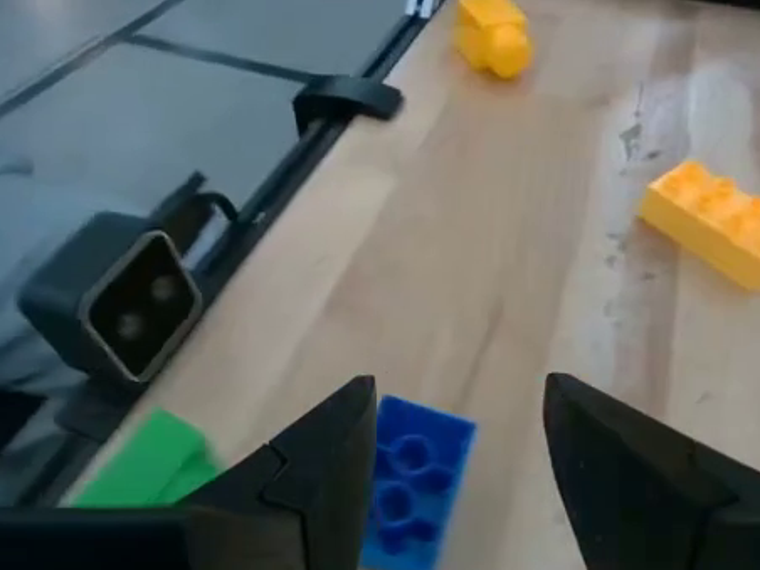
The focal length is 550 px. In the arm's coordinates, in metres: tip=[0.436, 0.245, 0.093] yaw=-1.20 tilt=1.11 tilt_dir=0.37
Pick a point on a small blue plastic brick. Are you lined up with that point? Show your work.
Small blue plastic brick: pixel (424, 436)
Going straight down, the gripper lands at: (446, 514)
Error right in the picture ≈ -0.006 m
Error up in the picture ≈ 0.024 m
Picture right, in the arm's axes = (cos(yaw), sin(yaw)) = (cos(-1.20), sin(-1.20)) = (0.362, -0.932)
Picture up, in the arm's axes = (-sin(yaw), cos(yaw)) = (0.932, 0.362)
Move = error right × picture right + error up × picture up = -0.006 × (0.362, -0.932) + 0.024 × (0.932, 0.362) = (0.020, 0.014) m
Target = tip + move = (0.436, 0.245) + (0.020, 0.014) = (0.456, 0.259) m
Length of the move = √(0.020² + 0.014²) = 0.024 m
Lined up (within 0.02 m)? 0.024 ≥ 0.02, so no
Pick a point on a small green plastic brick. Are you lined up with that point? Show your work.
Small green plastic brick: pixel (162, 466)
Going straight down, the gripper lands at: (446, 514)
Error right in the picture ≈ -0.079 m
Error up in the picture ≈ 0.007 m
Picture right, in the arm's axes = (cos(yaw), sin(yaw)) = (cos(-1.20), sin(-1.20)) = (0.362, -0.932)
Picture up, in the arm's axes = (-sin(yaw), cos(yaw)) = (0.932, 0.362)
Move = error right × picture right + error up × picture up = -0.079 × (0.362, -0.932) + 0.007 × (0.932, 0.362) = (-0.022, 0.076) m
Target = tip + move = (0.436, 0.245) + (-0.022, 0.076) = (0.414, 0.321) m
Length of the move = √((-0.022)² + 0.076²) = 0.079 m
Lined up (within 0.02 m)? 0.079 ≥ 0.02, so no
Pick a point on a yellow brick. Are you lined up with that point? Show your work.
Yellow brick: pixel (723, 224)
Going straight down, the gripper lands at: (446, 514)
Error right in the picture ≈ 0.125 m
Error up in the picture ≈ 0.122 m
Picture right, in the arm's axes = (cos(yaw), sin(yaw)) = (cos(-1.20), sin(-1.20)) = (0.362, -0.932)
Picture up, in the arm's axes = (-sin(yaw), cos(yaw)) = (0.932, 0.362)
Move = error right × picture right + error up × picture up = 0.125 × (0.362, -0.932) + 0.122 × (0.932, 0.362) = (0.159, -0.072) m
Target = tip + move = (0.436, 0.245) + (0.159, -0.072) = (0.595, 0.173) m
Length of the move = √(0.159² + (-0.072)²) = 0.175 m
Lined up (within 0.02 m)? 0.175 ≥ 0.02, so no
